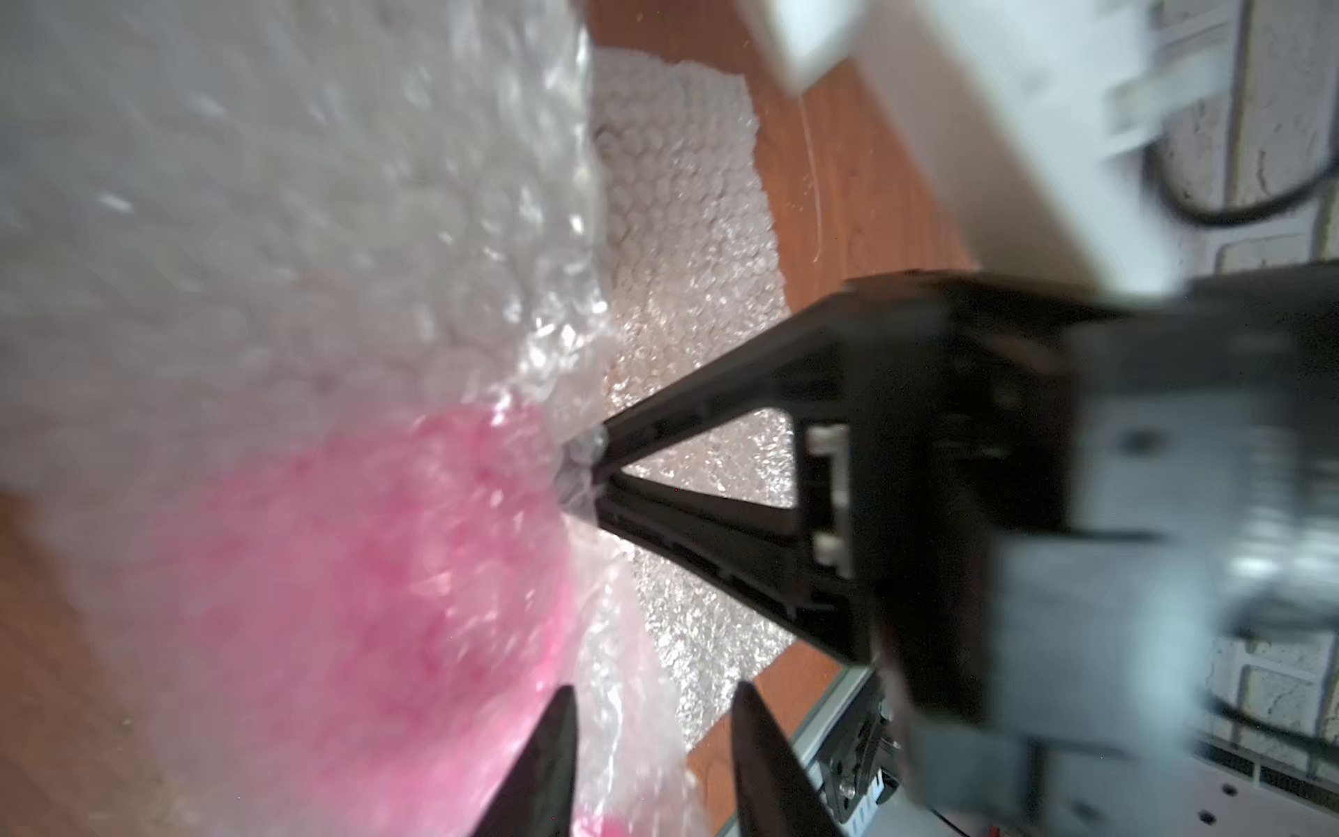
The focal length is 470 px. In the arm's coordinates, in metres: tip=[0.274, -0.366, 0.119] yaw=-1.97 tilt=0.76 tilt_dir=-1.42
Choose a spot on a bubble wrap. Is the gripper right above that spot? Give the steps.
Bubble wrap: pixel (699, 294)
Going straight down, the gripper lands at: (492, 555)
Gap right in the picture ~ 0.097 m
Gap up in the picture ~ 0.095 m
Picture right, in the arm's axes = (cos(yaw), sin(yaw)) = (cos(-1.97), sin(-1.97)) = (-0.389, -0.921)
Picture up, in the arm's axes = (-sin(yaw), cos(yaw)) = (0.921, -0.389)
Move = gap right * picture right + gap up * picture up = 0.097 * (-0.389, -0.921) + 0.095 * (0.921, -0.389) = (0.050, -0.126) m
New position = tip + move = (0.274, -0.366) + (0.050, -0.126) = (0.324, -0.492) m
Length of the move = sqrt(0.050**2 + (-0.126)**2) = 0.136 m
Lined up (within 0.02 m)? 0.136 >= 0.02, so no
